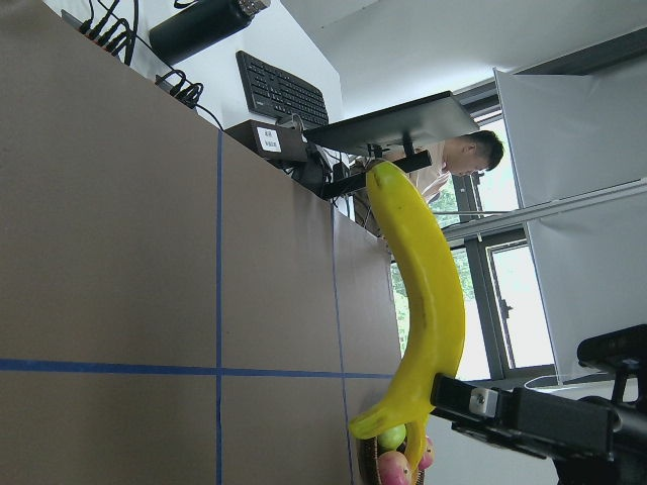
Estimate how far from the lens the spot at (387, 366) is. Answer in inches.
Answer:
49.0 inches
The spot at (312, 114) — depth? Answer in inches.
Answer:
54.4 inches
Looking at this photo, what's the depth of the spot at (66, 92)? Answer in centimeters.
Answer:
54.0 centimeters
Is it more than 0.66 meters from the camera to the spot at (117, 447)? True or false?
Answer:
false
